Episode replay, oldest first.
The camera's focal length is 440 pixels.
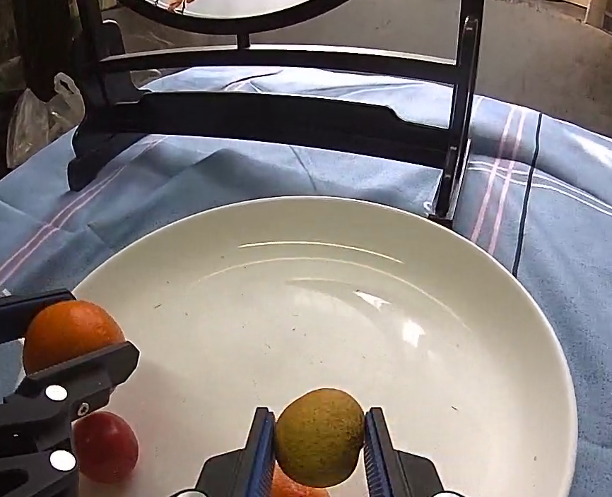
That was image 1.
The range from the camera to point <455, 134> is 28 cm.
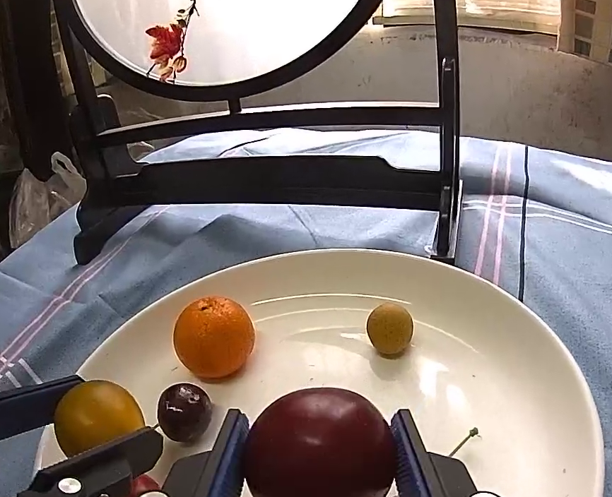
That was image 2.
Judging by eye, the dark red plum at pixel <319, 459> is 9 cm from the camera.
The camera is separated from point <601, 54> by 61 cm.
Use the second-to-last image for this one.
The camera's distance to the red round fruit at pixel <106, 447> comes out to 15 cm.
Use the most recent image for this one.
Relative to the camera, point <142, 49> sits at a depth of 33 cm.
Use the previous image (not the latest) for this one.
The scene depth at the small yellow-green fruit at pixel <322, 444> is 10 cm.
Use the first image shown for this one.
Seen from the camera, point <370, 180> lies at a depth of 35 cm.
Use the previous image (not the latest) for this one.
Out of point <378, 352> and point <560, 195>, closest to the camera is point <378, 352>.
